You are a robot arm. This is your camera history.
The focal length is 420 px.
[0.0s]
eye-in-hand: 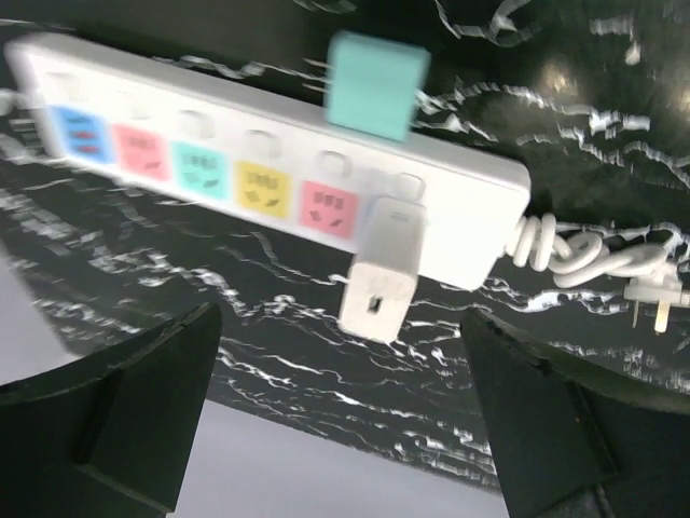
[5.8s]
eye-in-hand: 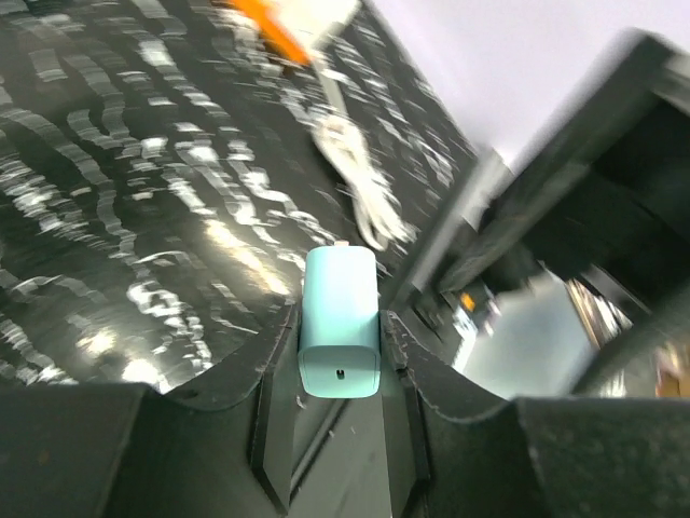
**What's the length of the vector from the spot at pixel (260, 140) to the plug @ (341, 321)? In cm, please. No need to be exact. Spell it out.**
thirty-nine centimetres

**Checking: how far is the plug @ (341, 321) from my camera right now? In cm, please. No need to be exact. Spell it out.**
thirteen centimetres

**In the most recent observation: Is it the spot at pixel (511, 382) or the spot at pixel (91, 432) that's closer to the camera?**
the spot at pixel (91, 432)

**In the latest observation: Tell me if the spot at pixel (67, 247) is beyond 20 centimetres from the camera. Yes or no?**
yes

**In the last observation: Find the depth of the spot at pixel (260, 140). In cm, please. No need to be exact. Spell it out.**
forty-eight centimetres

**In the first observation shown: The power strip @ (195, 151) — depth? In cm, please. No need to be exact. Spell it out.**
twenty-five centimetres

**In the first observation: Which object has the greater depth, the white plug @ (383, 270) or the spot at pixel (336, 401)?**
the spot at pixel (336, 401)

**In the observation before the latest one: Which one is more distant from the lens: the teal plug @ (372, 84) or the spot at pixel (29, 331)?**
the spot at pixel (29, 331)

